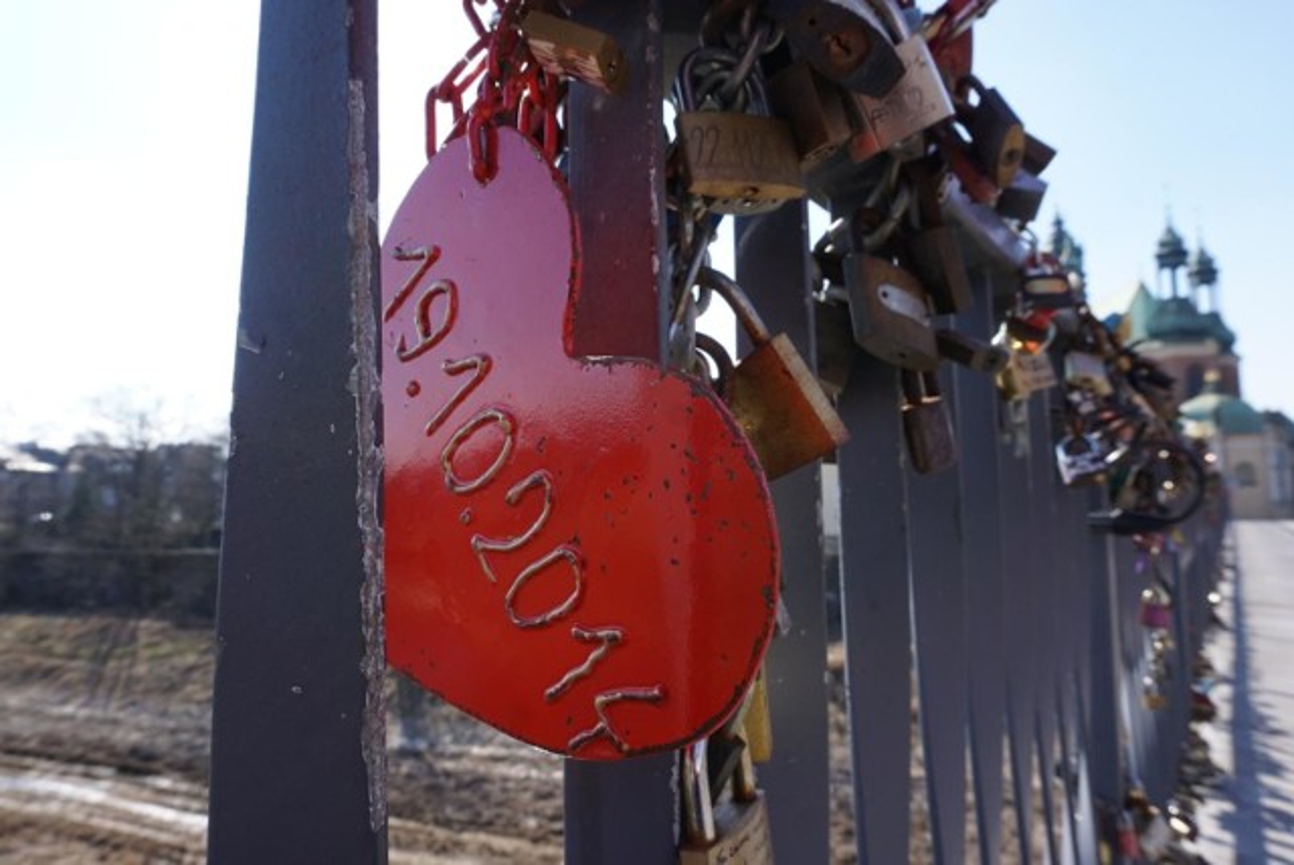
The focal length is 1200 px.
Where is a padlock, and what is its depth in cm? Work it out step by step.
Pixel: (775, 393)
Edge pixels: (710, 267), (809, 461)
Size in the image = sqrt((809 - 710)^2 + (461 - 267)^2) = 218 px
Physical size: about 7.5 cm
Distance from the camera = focal length * physical size / size in the image = 1200 * 7.5 / 218 = 41.3 cm
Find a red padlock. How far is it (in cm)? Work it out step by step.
Pixel: (552, 486)
Edge pixels: (431, 164), (656, 746)
Size in the image = sqrt((656 - 431)^2 + (746 - 164)^2) = 624 px
Physical size: about 18.7 cm
Distance from the camera = focal length * physical size / size in the image = 1200 * 18.7 / 624 = 36.0 cm
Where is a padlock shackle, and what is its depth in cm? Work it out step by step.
Pixel: (696, 793)
Edge pixels: (692, 744), (700, 841)
Size in the image = sqrt((700 - 692)^2 + (841 - 744)^2) = 97 px
Physical size: about 3.4 cm
Distance from the camera = focal length * physical size / size in the image = 1200 * 3.4 / 97 = 42.1 cm
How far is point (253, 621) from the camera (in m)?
0.331
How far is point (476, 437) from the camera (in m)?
0.372
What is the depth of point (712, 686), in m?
0.339
